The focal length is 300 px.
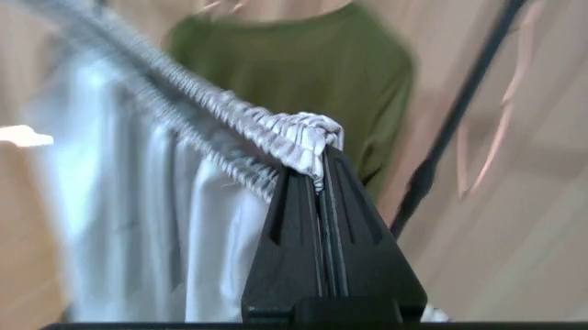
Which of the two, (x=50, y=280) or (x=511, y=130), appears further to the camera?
(x=50, y=280)

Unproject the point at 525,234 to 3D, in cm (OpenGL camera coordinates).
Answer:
(61.0, -17.8, -77.0)

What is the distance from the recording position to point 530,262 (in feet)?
2.650

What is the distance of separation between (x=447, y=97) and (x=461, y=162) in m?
0.178

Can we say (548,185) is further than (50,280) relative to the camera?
No

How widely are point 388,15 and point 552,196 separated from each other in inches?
22.85

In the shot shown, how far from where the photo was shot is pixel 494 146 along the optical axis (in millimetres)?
688

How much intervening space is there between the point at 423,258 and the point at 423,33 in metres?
0.655

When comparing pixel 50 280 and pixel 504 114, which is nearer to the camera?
pixel 504 114

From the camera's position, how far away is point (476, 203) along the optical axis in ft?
2.535

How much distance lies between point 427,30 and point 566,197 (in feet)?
1.698

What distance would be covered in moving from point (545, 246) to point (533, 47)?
20.54 inches

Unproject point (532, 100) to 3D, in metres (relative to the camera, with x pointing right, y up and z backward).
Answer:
(0.506, 0.141, -0.619)

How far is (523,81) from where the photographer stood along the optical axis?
60.8cm

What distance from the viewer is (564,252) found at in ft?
2.503

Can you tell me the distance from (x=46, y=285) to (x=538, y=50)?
1.485m

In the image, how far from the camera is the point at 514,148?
2.223 ft

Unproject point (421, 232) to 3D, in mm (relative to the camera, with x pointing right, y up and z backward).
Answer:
(377, -194, -870)

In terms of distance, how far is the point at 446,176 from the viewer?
2.495 ft

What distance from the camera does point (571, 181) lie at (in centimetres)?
67.1

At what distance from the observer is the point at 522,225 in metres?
0.759
